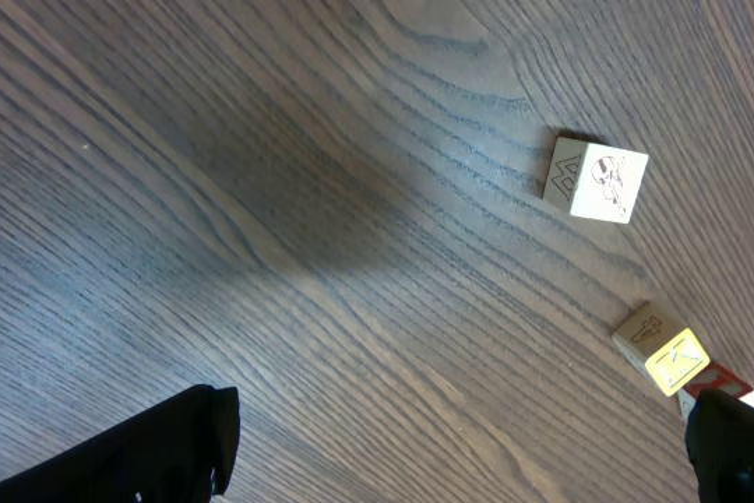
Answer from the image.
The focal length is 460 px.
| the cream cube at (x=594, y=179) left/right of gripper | right |
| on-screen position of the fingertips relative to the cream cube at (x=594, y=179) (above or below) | below |
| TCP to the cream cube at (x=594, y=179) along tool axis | 11.3 cm |
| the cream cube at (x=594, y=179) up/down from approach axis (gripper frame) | 1.6 cm up |
